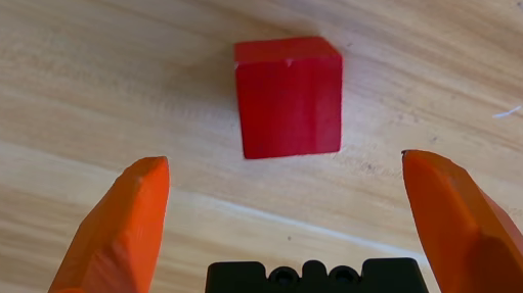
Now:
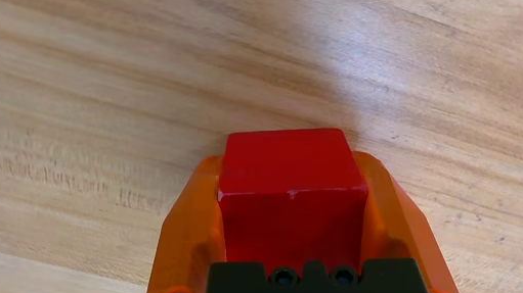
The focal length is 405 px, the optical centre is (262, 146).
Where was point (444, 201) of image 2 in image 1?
[388, 103]
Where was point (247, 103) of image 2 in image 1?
[234, 12]
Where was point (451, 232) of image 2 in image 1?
[395, 131]
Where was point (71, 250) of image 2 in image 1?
[81, 143]
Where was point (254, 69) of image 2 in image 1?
out of view
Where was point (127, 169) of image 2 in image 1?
[135, 68]
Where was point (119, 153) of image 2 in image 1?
[129, 53]
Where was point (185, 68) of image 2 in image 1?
out of view
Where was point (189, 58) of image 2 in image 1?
out of view
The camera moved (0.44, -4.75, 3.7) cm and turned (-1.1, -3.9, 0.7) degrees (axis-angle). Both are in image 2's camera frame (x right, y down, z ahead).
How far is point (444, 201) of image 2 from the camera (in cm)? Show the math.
Match in image 1: (388, 103)
Lens distortion: small
Corrected for the turn = (388, 103) rotated by (1.1, 3.9, -0.7) degrees = (419, 92)
Disparity in y = 92 − 201 = -109 px
Pixels from centre = 92 − 146 = -54 px
Depth = (focal length × move down − pixels from centre × move ahead) / disparity = (405 × (-4.75) − (-54) × 3.7) / (-109) = (-1923.75 − (-199.8)) / (-109) = -1723.95 / (-109) = 15.8 cm
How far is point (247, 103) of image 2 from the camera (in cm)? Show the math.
Match in image 1: (234, 12)
Lens distortion: small
Corrected for the turn = (234, 12) rotated by (1.1, 3.9, -0.7) degrees = (260, 4)
Disparity in y = 4 − 103 = -99 px
Pixels from centre = 4 − 146 = -142 px
Depth = (focal length × move down − pixels from centre × move ahead) / disparity = (405 × (-4.75) − (-142) × 3.7) / (-99) = (-1923.75 − (-525.4)) / (-99) = -1398.35 / (-99) = 14.1 cm
